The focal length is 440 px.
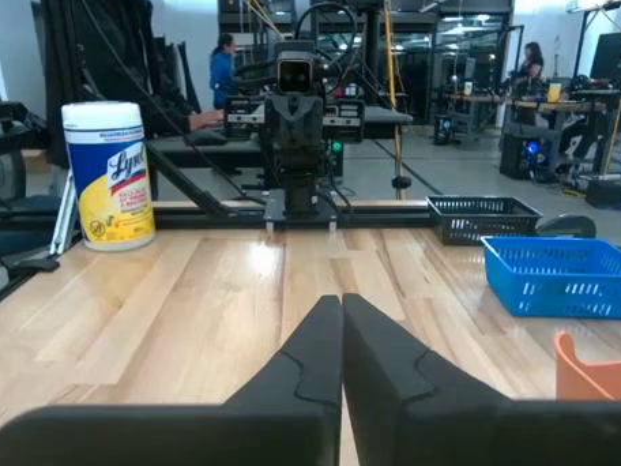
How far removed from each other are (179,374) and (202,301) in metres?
0.134

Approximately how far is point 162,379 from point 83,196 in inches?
14.51

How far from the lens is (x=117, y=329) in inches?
17.85

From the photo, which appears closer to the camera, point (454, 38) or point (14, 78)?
point (14, 78)

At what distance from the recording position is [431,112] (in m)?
5.805

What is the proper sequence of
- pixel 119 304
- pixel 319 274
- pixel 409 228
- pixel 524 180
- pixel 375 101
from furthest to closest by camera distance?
pixel 524 180
pixel 375 101
pixel 409 228
pixel 319 274
pixel 119 304

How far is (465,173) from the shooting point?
16.687ft

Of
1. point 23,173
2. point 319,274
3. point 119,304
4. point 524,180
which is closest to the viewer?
point 119,304

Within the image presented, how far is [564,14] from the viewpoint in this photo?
501.0 centimetres

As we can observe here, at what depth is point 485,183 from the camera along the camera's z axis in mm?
4690

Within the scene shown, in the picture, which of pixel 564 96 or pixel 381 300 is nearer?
pixel 381 300

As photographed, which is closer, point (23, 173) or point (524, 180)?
point (23, 173)

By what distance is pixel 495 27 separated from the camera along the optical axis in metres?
5.296

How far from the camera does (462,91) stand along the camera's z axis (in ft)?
18.081

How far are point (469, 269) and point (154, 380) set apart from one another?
42.7cm

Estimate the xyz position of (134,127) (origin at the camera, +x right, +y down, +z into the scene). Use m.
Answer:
(-0.256, -0.153, 0.632)

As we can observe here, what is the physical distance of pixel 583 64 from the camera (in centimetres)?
478.6

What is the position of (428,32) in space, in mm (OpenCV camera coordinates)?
(1430, -2442, 5390)

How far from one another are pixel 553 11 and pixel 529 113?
1173mm

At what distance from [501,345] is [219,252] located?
403 millimetres

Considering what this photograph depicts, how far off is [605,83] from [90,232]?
4.527 metres

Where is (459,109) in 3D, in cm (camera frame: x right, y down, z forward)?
(200.9, -166.2, 599.5)

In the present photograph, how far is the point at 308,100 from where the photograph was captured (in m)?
0.557
